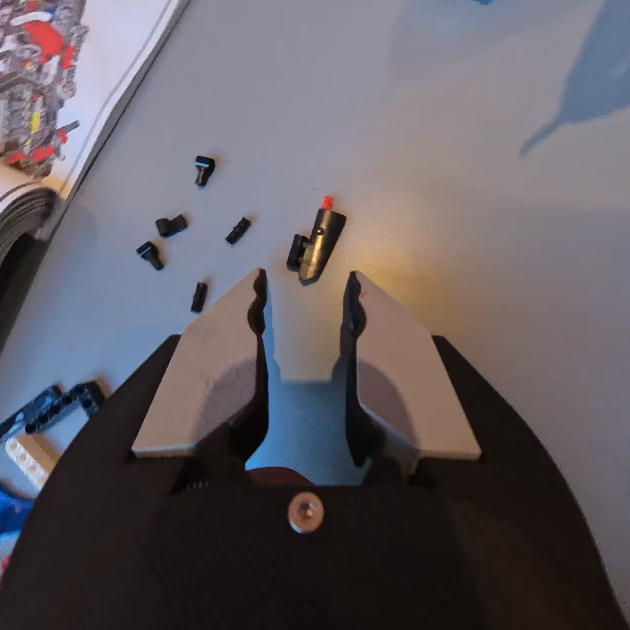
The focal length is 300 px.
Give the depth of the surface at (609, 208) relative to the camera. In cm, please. 14.7 cm
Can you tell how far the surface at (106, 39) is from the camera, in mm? 169 mm
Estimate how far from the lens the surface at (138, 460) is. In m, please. 0.062 m
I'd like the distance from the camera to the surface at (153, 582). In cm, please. 4.4 cm
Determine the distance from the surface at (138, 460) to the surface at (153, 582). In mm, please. 24 mm
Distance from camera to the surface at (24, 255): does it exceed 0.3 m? no
